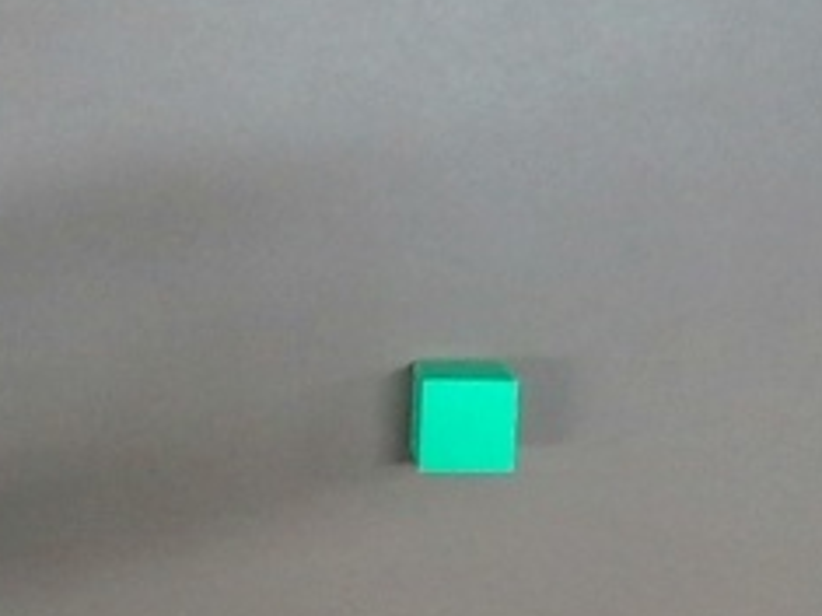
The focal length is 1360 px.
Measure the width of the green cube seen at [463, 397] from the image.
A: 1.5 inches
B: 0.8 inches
A: 1.5 inches
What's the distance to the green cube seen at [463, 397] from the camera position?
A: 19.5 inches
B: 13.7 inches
A: 19.5 inches
